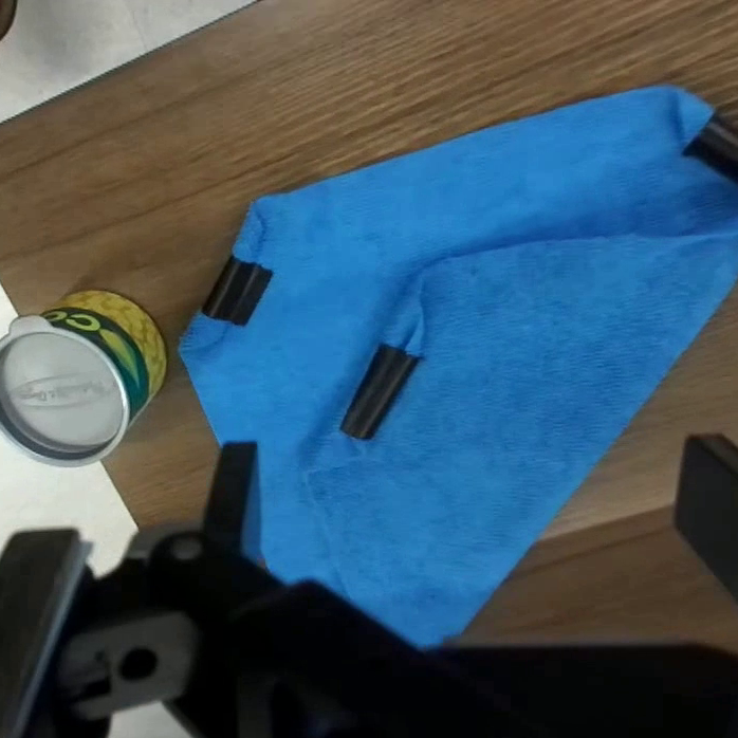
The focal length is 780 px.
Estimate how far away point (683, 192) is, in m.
0.313
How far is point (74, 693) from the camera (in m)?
0.101
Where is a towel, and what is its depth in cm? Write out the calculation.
Pixel: (527, 252)
Edges: (327, 179), (614, 437)
Apparent size = sqrt((614 - 327)**2 + (437 - 179)**2) = 386 px
Physical size ~ 17.3 cm
Distance from the camera = focal length * physical size / apparent size = 780 * 17.3 / 386 = 35.0 cm
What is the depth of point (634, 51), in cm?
30.2
